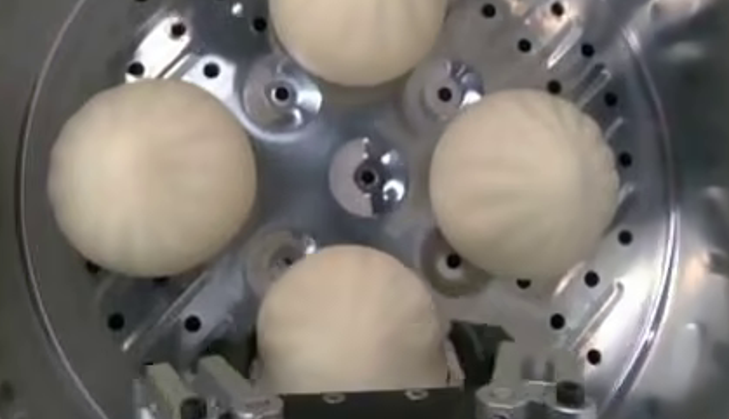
(1) Find the depth of the spot at column 113, row 263. (in centimeters)
Solution: about 20.0 cm
(2) camera to the spot at column 211, row 272 distance pls
(in centimeters)
Solution: about 23.1 cm
(3) I need to know if the spot at column 180, row 353 is closer than 40 cm to the camera. Yes or no?
Solution: yes
(4) At what distance from the camera does the spot at column 670, row 265 appear in centimeters?
Solution: about 25.6 cm
(5) Tell me the distance from the camera to the spot at column 61, row 72. (in centimeters)
Solution: about 22.3 cm
(6) What's the z-distance of the spot at column 127, row 204 from the camera in centimeters?
Solution: about 18.9 cm
